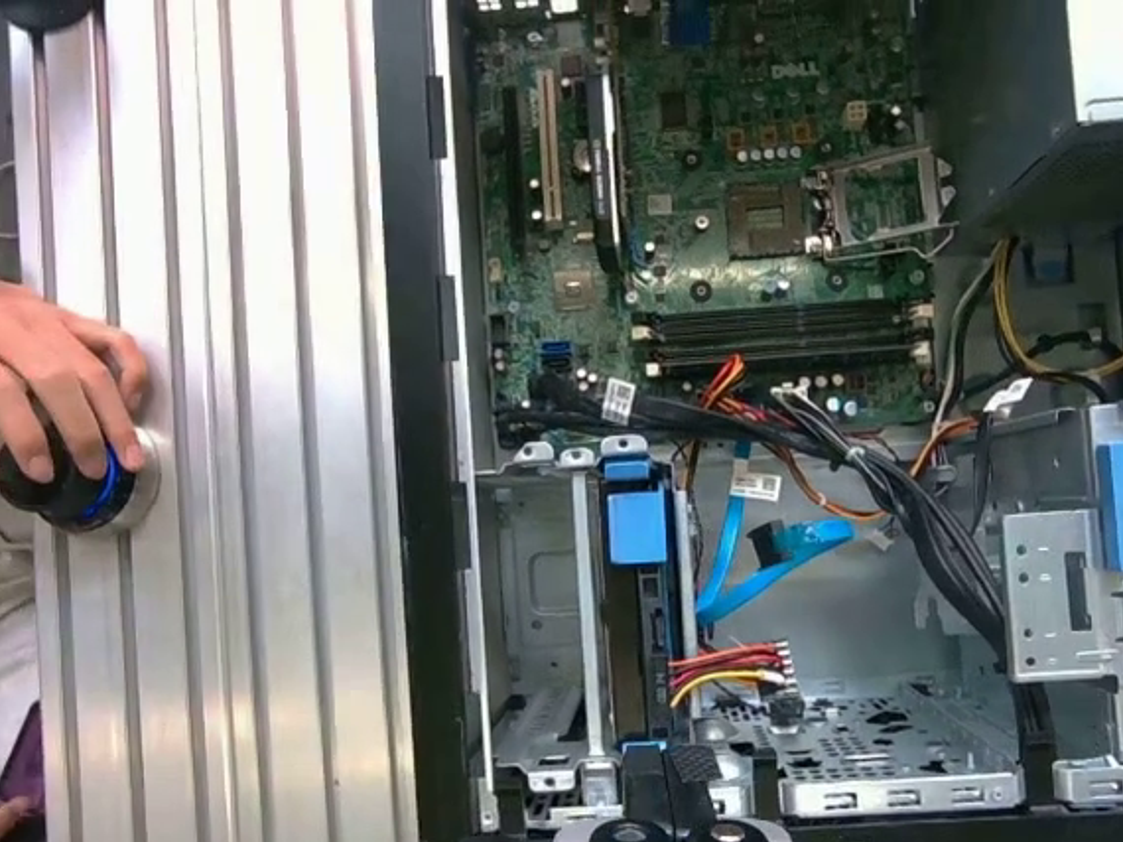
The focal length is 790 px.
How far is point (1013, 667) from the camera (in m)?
0.280
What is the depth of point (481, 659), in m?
0.283
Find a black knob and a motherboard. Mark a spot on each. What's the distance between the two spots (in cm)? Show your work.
Black knob: pixel (77, 503), depth: about 43.2 cm
Motherboard: pixel (718, 182), depth: about 43.5 cm
Gap across the image: about 39.9 cm
Depth gap = 43.5 - 43.2 = 0.3 cm
Distance = sqrt(gap across the image^2 + depth gap^2) = sqrt(39.9^2 + 0.3^2) = 39.9 cm
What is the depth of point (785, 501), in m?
0.443
